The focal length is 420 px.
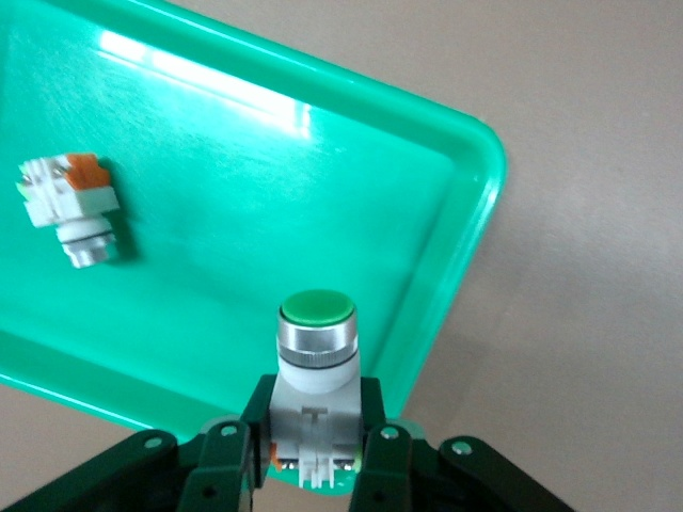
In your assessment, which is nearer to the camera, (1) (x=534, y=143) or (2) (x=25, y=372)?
(1) (x=534, y=143)

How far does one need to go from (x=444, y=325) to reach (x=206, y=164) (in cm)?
18.0

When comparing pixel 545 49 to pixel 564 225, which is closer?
pixel 545 49

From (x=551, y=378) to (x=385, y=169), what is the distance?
178 millimetres

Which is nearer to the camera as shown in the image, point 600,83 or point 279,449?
point 279,449

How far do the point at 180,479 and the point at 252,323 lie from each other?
0.557 feet

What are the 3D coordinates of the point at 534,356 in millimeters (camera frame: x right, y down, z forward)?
(125, 64, 273)

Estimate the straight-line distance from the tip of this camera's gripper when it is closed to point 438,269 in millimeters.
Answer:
118

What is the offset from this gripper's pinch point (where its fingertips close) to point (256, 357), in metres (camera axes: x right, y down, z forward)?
(-0.049, 0.004, 0.116)

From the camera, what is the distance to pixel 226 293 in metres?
0.27

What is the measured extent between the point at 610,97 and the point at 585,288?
0.371 feet

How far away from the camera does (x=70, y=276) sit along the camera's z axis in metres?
0.27

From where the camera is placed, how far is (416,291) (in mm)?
257

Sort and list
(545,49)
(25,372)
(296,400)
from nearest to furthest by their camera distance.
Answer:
1. (296,400)
2. (545,49)
3. (25,372)

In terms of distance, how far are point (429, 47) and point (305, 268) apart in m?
0.15

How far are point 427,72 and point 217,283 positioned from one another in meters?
0.18

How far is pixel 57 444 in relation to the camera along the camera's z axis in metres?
0.30

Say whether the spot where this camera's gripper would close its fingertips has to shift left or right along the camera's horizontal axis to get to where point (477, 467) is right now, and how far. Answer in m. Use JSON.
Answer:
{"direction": "right", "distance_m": 0.043}

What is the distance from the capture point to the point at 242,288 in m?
0.27

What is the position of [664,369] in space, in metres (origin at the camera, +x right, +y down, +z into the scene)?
(0.211, 0.072, 0.271)

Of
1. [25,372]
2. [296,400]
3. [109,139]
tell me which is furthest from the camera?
[25,372]

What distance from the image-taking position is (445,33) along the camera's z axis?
0.23m

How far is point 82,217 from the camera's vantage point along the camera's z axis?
0.733 ft

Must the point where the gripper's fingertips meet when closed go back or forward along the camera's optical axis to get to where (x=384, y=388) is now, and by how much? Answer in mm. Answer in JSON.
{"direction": "forward", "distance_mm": 101}

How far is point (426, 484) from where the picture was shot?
10.6cm

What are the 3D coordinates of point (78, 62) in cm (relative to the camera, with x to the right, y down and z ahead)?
(-15.4, -11.5, 23.7)

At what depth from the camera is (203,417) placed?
28.2 centimetres
